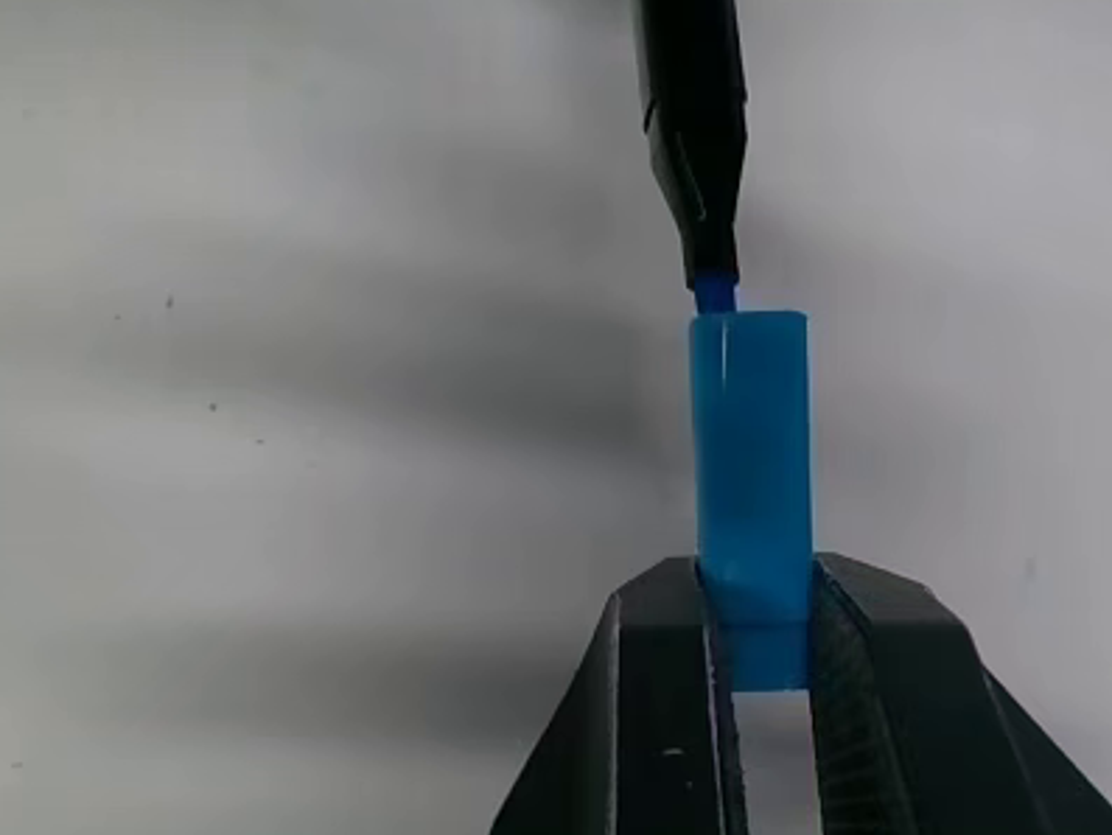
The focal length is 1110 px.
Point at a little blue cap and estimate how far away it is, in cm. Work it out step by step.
Location: (746, 472)
Opposite edges: (749, 311), (761, 689)
Size in pixels = sqrt((761 - 749)**2 + (689 - 311)**2) = 378 px
Real size ~ 3.3 cm
Depth = focal length * real size / size in pixels = 1110 * 3.3 / 378 = 9.7 cm
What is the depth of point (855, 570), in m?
0.097
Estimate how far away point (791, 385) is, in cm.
9.8
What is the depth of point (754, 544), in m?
0.097
